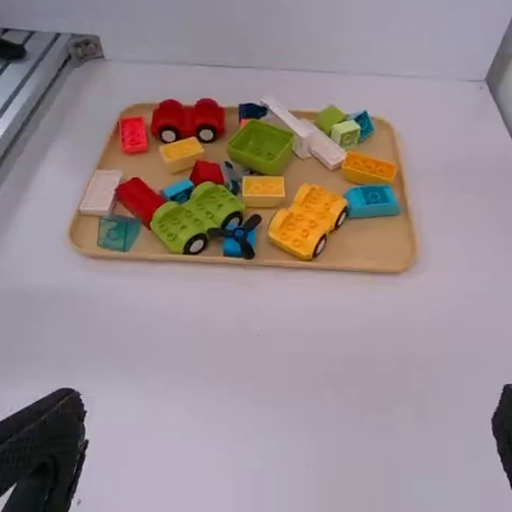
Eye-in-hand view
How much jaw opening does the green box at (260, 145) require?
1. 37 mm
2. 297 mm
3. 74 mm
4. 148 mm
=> 3.
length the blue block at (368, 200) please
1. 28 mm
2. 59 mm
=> 2.
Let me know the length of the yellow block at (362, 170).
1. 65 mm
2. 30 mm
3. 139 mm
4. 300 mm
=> 1.
